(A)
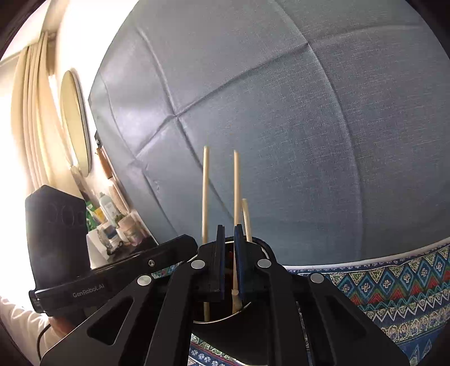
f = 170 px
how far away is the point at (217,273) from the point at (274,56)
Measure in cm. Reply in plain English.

It's about 20.0 cm.

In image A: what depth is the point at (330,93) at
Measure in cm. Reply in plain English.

Looks like 13.1 cm.

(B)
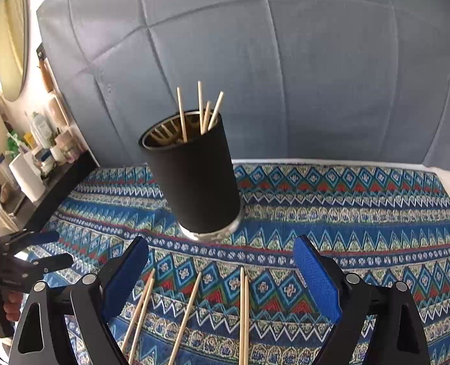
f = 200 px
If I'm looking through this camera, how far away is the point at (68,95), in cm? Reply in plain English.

39.4 cm.

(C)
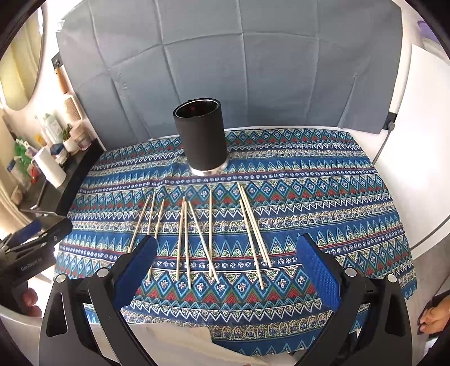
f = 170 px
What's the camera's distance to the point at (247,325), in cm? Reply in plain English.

About 22.1 cm from the camera.

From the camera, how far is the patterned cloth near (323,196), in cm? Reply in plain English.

Estimated at 36.4 cm.

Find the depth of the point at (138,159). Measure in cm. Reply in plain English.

The point at (138,159) sits about 52.1 cm away.

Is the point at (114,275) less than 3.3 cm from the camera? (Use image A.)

No

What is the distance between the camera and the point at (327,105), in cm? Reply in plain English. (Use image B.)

28.4 cm from the camera.

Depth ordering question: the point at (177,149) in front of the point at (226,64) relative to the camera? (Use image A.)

No

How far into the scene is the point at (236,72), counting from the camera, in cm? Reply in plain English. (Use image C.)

About 39.5 cm.

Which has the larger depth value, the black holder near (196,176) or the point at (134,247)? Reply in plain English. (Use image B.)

The black holder near (196,176), I'd say.

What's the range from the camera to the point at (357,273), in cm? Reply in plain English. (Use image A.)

18.8 cm or so.

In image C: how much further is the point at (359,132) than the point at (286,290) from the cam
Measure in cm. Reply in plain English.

Something like 25.9 cm.

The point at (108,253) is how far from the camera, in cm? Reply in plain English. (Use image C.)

It's 31.9 cm away.

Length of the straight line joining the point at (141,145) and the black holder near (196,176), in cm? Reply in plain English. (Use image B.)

Close to 7.6 cm.

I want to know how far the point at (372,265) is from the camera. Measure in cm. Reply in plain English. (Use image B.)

Around 19.7 cm.

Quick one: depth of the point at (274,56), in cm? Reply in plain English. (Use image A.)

It's about 14.0 cm away.

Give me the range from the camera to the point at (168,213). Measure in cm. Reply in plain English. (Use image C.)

I'd say 38.1 cm.

